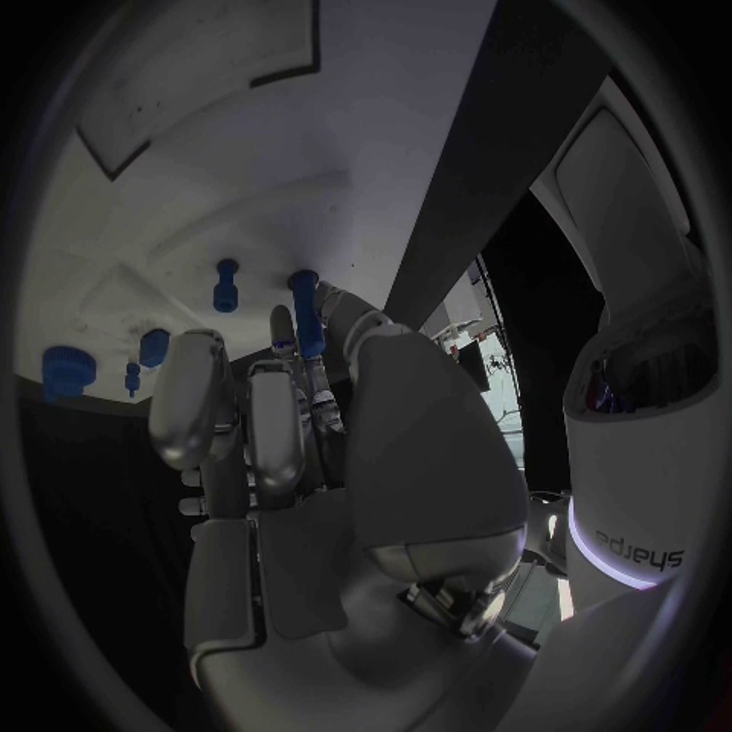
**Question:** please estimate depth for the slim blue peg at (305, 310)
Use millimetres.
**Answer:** 125mm

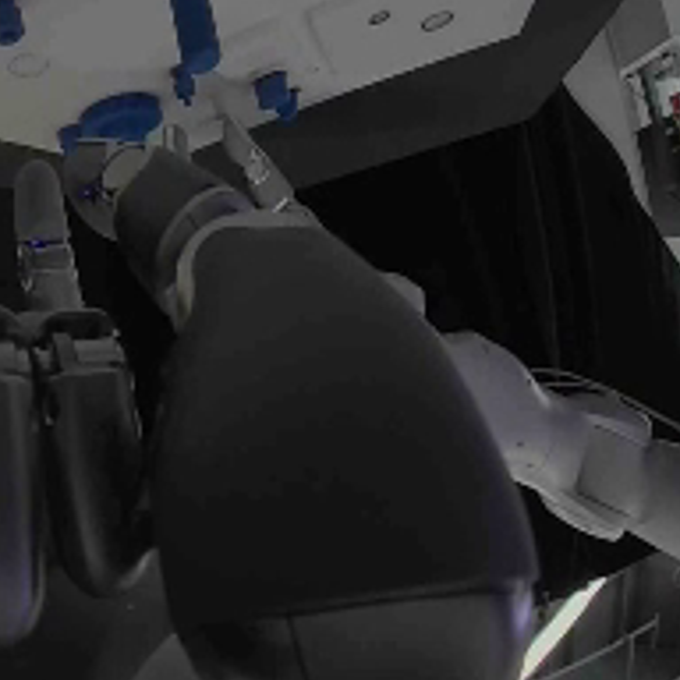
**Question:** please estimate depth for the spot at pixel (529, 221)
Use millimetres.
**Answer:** 1475mm

